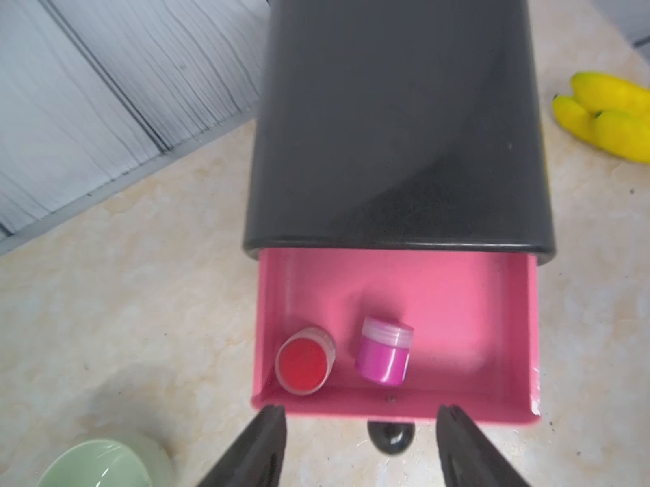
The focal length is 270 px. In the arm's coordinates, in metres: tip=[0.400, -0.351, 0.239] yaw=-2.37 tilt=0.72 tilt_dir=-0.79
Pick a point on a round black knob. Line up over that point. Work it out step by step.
Round black knob: at (391, 437)
Going straight down, the gripper lands at: (352, 369)
Gap right in the picture: about 0.024 m
Gap up in the picture: about -0.034 m
Picture right, in the arm's axes = (cos(yaw), sin(yaw)) = (cos(-2.37), sin(-2.37)) = (-0.717, -0.697)
Picture up, in the arm's axes = (-sin(yaw), cos(yaw)) = (0.697, -0.717)
Move = gap right * picture right + gap up * picture up = 0.024 * (-0.717, -0.697) + (-0.034) * (0.697, -0.717) = (-0.041, 0.008) m
Goal = tip + move = (0.400, -0.351) + (-0.041, 0.008) = (0.359, -0.343) m
Distance to move = sqrt((-0.041)^2 + 0.008^2) = 0.042 m
Lined up to begin with (within 0.02 m)? 0.042 >= 0.02, so no
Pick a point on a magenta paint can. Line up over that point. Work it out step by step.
Magenta paint can: at (385, 340)
Going straight down, the gripper lands at: (352, 369)
Gap right in the picture: about 0.020 m
Gap up in the picture: about 0.019 m
Picture right, in the arm's axes = (cos(yaw), sin(yaw)) = (cos(-2.37), sin(-2.37)) = (-0.717, -0.697)
Picture up, in the arm's axes = (-sin(yaw), cos(yaw)) = (0.697, -0.717)
Move = gap right * picture right + gap up * picture up = 0.020 * (-0.717, -0.697) + 0.019 * (0.697, -0.717) = (-0.001, -0.028) m
Goal = tip + move = (0.400, -0.351) + (-0.001, -0.028) = (0.399, -0.379) m
Distance to move = sqrt((-0.001)^2 + (-0.028)^2) = 0.028 m
Lined up to begin with (within 0.02 m)? 0.028 >= 0.02, so no
